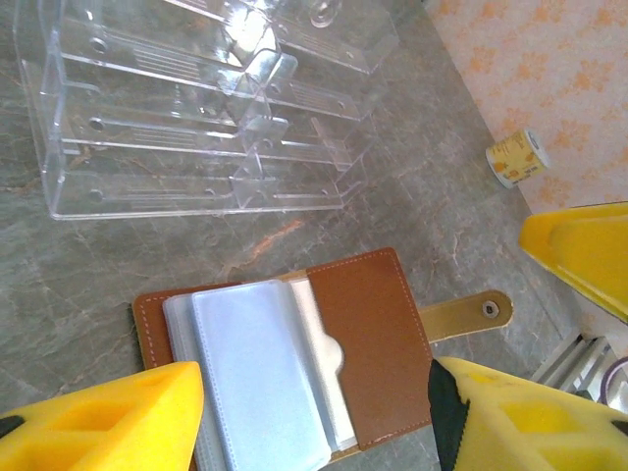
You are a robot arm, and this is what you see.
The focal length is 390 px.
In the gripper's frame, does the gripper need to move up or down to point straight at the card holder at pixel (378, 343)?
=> Down.
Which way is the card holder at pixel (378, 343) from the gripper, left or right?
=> Right.
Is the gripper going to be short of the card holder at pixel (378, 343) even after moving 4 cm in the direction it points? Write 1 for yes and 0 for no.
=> 1
